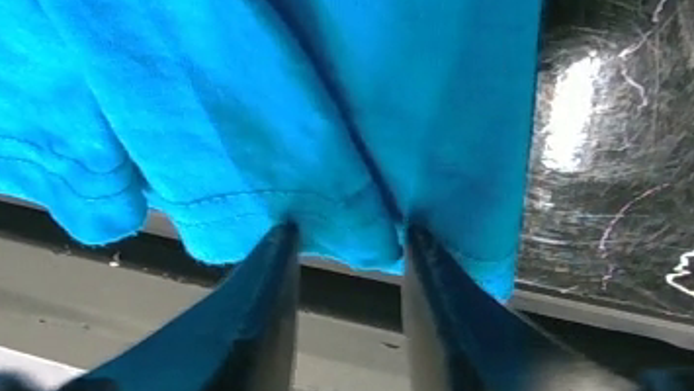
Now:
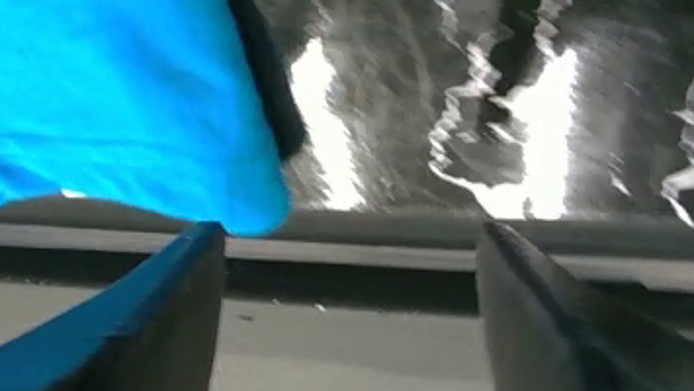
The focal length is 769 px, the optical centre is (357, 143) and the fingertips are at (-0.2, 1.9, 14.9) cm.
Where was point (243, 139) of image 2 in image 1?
[506, 243]
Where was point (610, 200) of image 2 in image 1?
out of view
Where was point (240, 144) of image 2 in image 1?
[503, 247]
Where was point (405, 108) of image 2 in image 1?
[668, 227]
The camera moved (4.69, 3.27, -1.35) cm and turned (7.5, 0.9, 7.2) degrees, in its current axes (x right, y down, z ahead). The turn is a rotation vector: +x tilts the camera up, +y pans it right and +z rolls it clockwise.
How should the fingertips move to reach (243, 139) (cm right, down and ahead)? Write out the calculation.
Match in image 1: (506, 243)
Lens distortion: small
Without the rotation = (506, 243) rotated by (-7.5, -0.9, -7.2) degrees = (515, 328)
Disparity in x = 515 - 243 = 272 px
Pixels from centre = 515 - 357 = 158 px
Depth = (focal length * move right - pixels from centre * move ahead) / disparity = (769 * 4.69 - 158 * (-1.35)) / 272 = (3606.61 - (-213.3)) / 272 = 3819.91 / 272 = 14.0 cm
Right of the camera = (x - centre x) * depth / focal length = (243 - 357) * 14.0 / 769 = -2.1 cm
Down from the camera = (y - centre y) * depth / focal length = (139 - 143) * 14.0 / 769 = -0.1 cm
Offset = (right, down, depth) - fingertips = (-2.1, -0.1, 14.0) - (-0.2, 1.9, 14.9) = (-1.9, -2.0, -0.9) cm
Is that point where the fingertips would close? no
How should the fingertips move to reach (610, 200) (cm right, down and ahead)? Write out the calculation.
Match in image 1: out of view, so can't triangulate
Depth: about 15.8 cm
Right of the camera = (x - centre x) * depth / focal length = (610 - 357) * 15.8 / 769 = 5.2 cm
Down from the camera = (y - centre y) * depth / focal length = (200 - 143) * 15.8 / 769 = 1.2 cm
Offset = (right, down, depth) - fingertips = (5.2, 1.2, 15.8) - (-0.2, 1.9, 14.9) = (5.4, -0.7, 0.9) cm
Is that point where the fingertips would close? no
